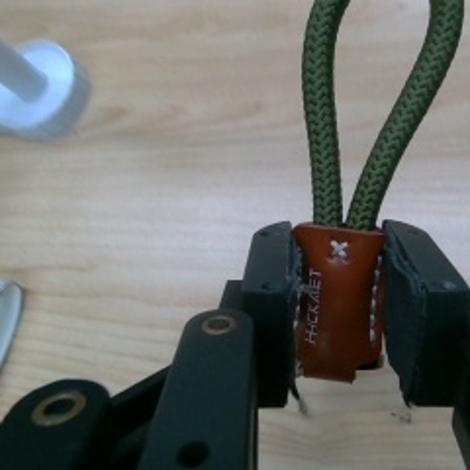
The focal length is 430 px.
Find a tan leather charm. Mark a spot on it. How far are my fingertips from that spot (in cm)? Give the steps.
Where the fingertips would meet: pixel (336, 267), depth ≈ 11.2 cm
Tan leather charm: pixel (341, 277), depth ≈ 9.3 cm
Ahead = object depth - fingertip depth = 9.3 - 11.2 = -1.9 cm
Right of the fingertips ≈ 0.0 cm
Down from the fingertips ≈ 0.1 cm
Straight-line distance = √(ahead² + right² + down²) = √((-1.9)² + 0.0² + 0.1²) = 1.9 cm
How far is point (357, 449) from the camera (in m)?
0.189
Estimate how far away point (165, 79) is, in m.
0.252
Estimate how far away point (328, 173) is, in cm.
9.8
